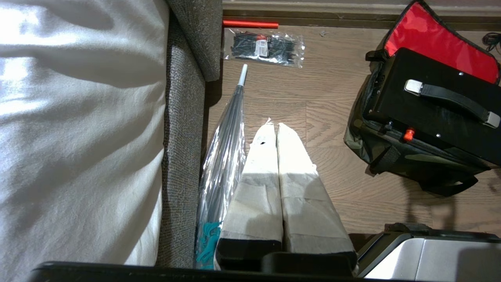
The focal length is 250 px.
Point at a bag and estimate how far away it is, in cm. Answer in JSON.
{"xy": [375, 145], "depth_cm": 61.8}
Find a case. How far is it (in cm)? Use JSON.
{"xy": [430, 98], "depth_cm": 52.7}
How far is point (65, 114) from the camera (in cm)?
17.2
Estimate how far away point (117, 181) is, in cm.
23.5
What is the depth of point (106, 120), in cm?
21.4
